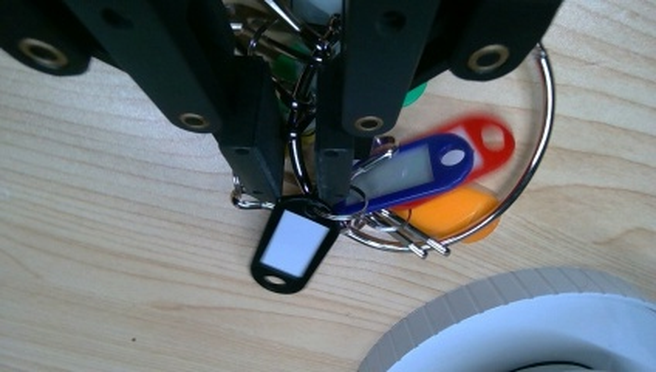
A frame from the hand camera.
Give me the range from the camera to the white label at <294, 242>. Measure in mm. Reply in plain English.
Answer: Along the camera's viewing axis, the white label at <294, 242> is 120 mm out.
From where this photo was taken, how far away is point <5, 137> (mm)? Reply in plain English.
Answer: Point <5, 137> lies at roughly 108 mm from the camera.
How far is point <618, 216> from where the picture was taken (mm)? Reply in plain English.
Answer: The range from the camera to point <618, 216> is 135 mm.
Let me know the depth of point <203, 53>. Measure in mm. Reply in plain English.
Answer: Point <203, 53> has a depth from the camera of 60 mm.
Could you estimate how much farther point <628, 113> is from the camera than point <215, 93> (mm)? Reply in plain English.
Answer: Relative to the camera, point <628, 113> is deeper than point <215, 93> by 52 mm.
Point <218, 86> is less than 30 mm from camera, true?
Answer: No
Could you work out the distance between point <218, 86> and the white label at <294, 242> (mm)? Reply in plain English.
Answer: The straight-line distance between point <218, 86> and the white label at <294, 242> is 68 mm.
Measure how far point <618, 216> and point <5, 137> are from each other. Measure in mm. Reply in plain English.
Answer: Between point <618, 216> and point <5, 137>, the distance is 225 mm.
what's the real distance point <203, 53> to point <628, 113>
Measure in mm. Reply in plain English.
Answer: Point <203, 53> and point <628, 113> sit about 140 mm from each other.
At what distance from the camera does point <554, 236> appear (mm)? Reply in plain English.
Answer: From the lens, point <554, 236> is about 137 mm away.
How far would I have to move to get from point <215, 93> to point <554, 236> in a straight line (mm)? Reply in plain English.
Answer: The Euclidean distance from point <215, 93> to point <554, 236> measures 141 mm.
